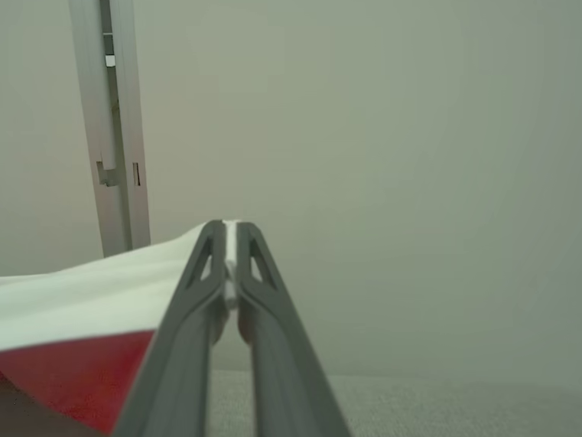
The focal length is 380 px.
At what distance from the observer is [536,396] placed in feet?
1.213

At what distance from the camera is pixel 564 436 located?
0.322 metres

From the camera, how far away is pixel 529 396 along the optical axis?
37.0 cm

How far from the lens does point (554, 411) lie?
1.156 feet

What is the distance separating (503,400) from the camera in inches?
14.13

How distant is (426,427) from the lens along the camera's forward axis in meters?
0.314

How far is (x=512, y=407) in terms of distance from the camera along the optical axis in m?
0.350
